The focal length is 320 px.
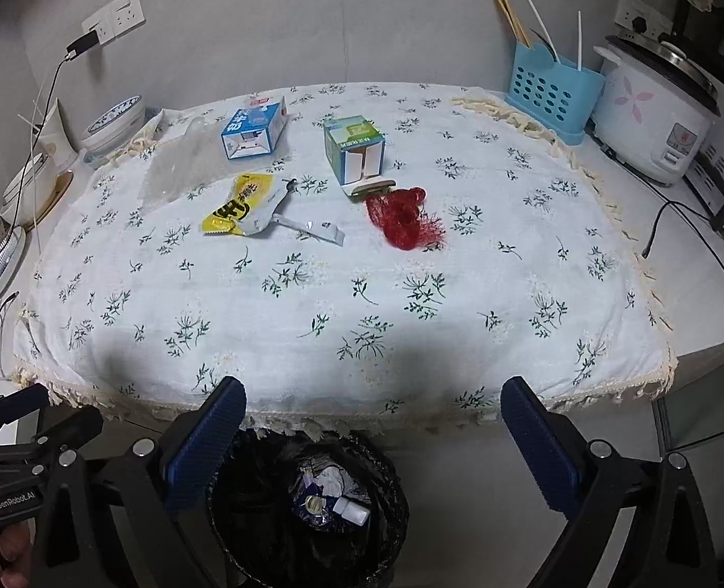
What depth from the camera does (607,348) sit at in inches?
8.53

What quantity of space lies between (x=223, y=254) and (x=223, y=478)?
32.8 centimetres

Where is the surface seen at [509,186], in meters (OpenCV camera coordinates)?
(0.173, -0.127, 0.331)

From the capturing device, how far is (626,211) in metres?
0.318

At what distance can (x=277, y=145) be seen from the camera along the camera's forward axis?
0.390 m

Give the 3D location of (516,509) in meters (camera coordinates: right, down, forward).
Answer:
(0.504, 0.719, 0.785)

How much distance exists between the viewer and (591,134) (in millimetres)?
420

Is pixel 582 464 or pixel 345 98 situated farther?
pixel 345 98

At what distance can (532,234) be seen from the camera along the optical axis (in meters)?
0.290

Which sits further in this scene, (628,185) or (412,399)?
(628,185)

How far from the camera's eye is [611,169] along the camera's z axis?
37.1 cm

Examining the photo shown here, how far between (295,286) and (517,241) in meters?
0.216

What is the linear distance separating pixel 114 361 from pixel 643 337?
516 millimetres

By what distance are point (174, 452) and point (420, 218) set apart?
10.44 inches

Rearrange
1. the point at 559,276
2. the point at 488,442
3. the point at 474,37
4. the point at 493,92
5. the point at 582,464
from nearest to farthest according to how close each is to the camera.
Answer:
the point at 582,464, the point at 559,276, the point at 474,37, the point at 493,92, the point at 488,442

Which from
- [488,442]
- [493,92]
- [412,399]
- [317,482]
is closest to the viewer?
[412,399]

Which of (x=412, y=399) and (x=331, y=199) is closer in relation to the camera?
(x=412, y=399)

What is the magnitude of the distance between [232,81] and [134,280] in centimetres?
44.9

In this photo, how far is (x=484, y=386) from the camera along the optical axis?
0.216 meters

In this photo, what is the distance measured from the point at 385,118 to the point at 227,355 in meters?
0.388

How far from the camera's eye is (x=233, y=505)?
38.8 cm

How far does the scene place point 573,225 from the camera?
298mm

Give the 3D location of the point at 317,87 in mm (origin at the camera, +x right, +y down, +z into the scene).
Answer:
(-86, -378, 491)
